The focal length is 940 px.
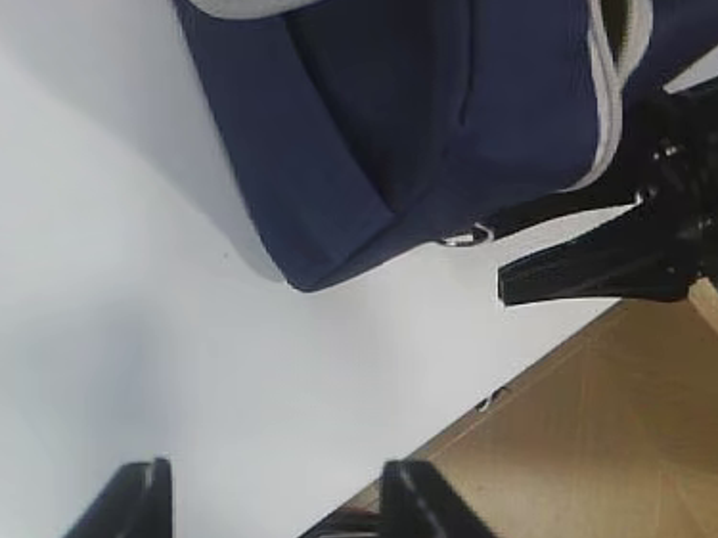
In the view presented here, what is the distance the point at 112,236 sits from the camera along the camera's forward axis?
16.68 inches

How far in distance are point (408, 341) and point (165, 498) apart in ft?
1.209

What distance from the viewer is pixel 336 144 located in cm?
34.5

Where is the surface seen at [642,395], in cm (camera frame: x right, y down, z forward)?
(43.0, 19.4, 150.0)

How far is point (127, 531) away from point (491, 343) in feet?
1.333

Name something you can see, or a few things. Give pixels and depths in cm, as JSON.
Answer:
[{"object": "lunch bag", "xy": [414, 83], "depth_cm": 30.3}]

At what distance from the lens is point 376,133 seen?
0.328 meters

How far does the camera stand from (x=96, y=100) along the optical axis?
43.5 centimetres

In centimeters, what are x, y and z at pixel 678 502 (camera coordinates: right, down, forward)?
(47.8, 35.3, 148.6)

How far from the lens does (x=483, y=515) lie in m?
1.345

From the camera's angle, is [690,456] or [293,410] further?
[690,456]

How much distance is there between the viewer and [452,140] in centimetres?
29.1

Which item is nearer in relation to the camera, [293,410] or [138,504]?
[138,504]

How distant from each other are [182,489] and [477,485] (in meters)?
0.989

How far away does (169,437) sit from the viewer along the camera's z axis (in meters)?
0.414

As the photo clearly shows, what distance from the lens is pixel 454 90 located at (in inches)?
11.08

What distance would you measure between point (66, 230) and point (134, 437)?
0.098m

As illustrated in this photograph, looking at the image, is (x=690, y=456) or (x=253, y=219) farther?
(x=690, y=456)
